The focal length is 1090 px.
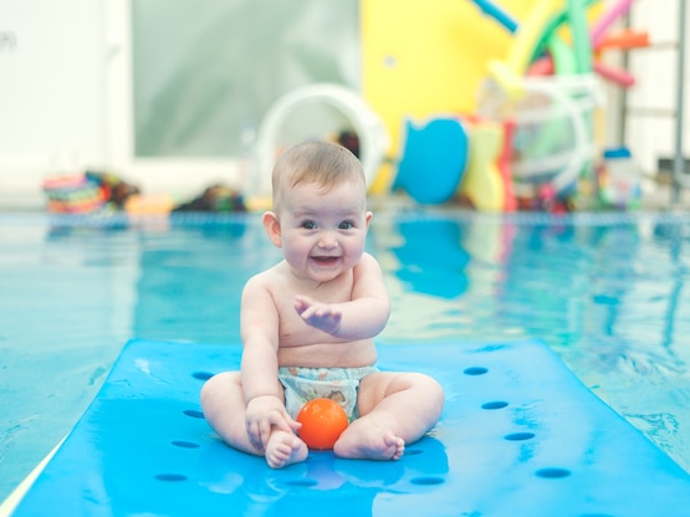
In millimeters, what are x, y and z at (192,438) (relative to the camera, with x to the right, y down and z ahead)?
(-227, 266, 1612)

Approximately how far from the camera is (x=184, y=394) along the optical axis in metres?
1.81

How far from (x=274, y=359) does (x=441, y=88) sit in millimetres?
4657

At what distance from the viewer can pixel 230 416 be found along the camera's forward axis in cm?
158

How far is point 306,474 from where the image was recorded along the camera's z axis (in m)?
1.47

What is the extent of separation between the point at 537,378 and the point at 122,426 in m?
0.71

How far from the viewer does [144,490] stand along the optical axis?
136 centimetres

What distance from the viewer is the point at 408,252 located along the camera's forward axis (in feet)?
12.7

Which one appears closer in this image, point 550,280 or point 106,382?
point 106,382

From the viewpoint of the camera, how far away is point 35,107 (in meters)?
6.08

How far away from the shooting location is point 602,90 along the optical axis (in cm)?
593

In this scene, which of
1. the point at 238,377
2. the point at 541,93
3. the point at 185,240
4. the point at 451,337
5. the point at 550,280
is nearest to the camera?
the point at 238,377

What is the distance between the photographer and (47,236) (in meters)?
4.26

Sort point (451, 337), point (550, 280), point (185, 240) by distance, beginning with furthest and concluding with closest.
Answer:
point (185, 240) → point (550, 280) → point (451, 337)

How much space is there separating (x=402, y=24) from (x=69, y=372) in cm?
429

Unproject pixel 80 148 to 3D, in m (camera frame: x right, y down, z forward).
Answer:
(-1.49, -0.62, 6.13)

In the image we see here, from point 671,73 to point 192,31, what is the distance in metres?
2.67

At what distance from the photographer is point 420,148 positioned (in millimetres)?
5443

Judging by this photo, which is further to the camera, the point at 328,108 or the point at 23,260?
the point at 328,108

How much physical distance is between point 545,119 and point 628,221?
687mm

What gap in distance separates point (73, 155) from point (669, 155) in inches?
137

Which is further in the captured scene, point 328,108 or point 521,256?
point 328,108

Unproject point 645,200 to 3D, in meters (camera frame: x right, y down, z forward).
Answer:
(1.59, -0.30, 5.74)
